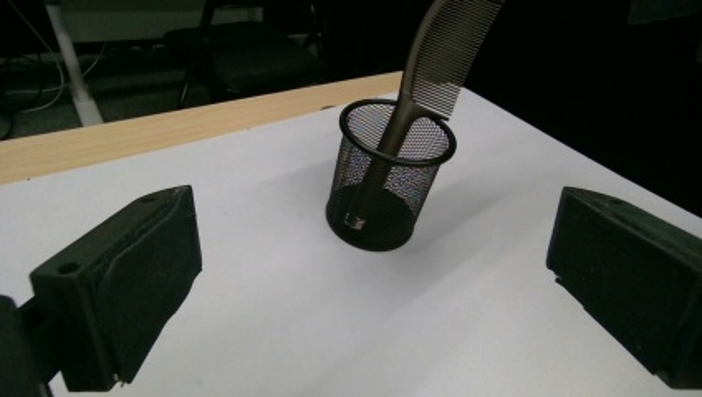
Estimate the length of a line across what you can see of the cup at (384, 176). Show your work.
Real size ≈ 7.5 cm
Edges: (337, 157), (427, 195)
Size in the image = √((427 - 337)² + (195 - 157)²) = 98 px
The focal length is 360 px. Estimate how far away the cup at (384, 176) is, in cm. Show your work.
Distance = focal length · real size / size in the image = 360 · 7.5 / 98 = 27.6 cm
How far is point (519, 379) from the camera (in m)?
0.246
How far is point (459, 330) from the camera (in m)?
0.266
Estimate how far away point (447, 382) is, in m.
0.235
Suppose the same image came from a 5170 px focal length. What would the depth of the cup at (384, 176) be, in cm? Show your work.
Distance = focal length · real size / size in the image = 5170 · 7.5 / 98 = 395.7 cm
